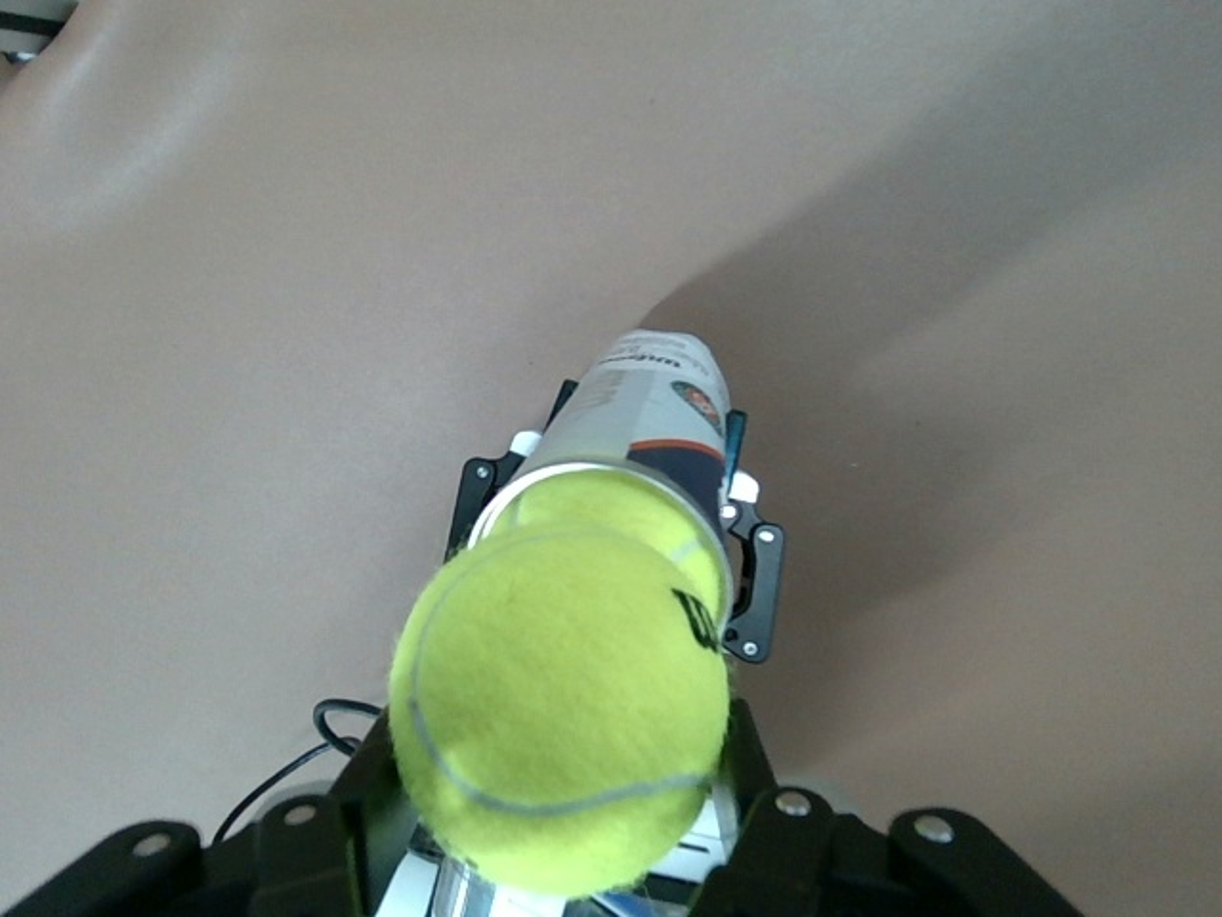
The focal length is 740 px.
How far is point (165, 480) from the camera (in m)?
0.487
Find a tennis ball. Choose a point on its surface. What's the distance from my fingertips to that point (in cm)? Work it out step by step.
Where the fingertips would meet: at (566, 730), depth ≈ 16.4 cm
Tennis ball: at (562, 679), depth ≈ 12.5 cm
Forward = object depth − fingertip depth = 12.5 − 16.4 = -3.9 cm
Right of the fingertips ≈ 0.2 cm
Down from the fingertips ≈ -2.3 cm
Total distance = √(forward² + right² + down²) = √((-3.9)² + 0.2² + (-2.3)²) = 4.5 cm
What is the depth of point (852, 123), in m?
0.339
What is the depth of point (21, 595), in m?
0.558
